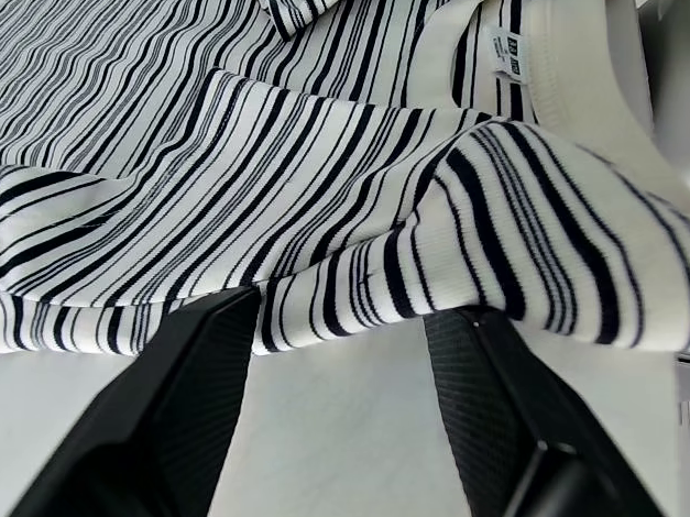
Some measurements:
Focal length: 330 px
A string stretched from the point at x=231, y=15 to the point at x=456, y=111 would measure 15.8 centimetres.
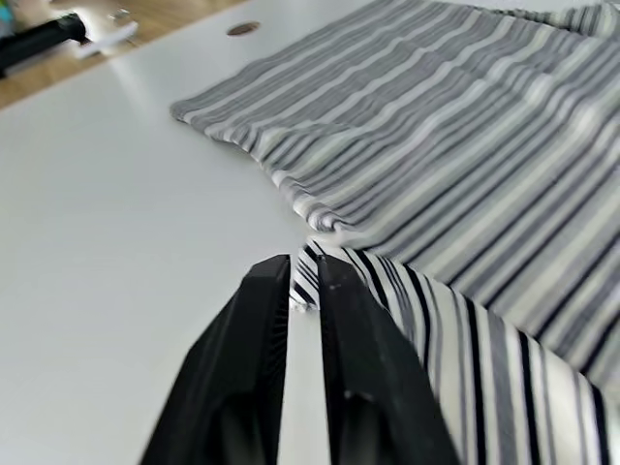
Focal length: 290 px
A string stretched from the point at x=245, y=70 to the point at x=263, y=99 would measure 7.5 centimetres.
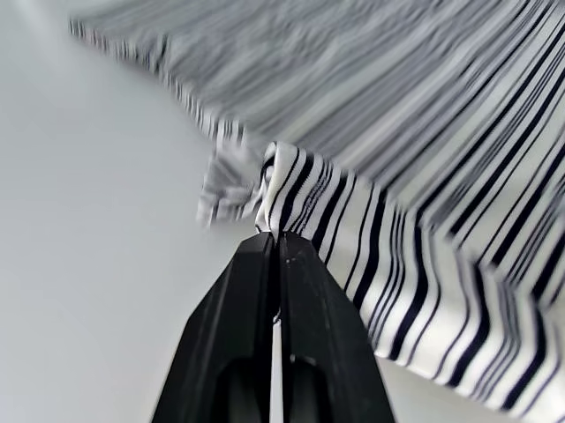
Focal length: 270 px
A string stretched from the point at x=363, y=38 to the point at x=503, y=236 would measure 19.6 centimetres.
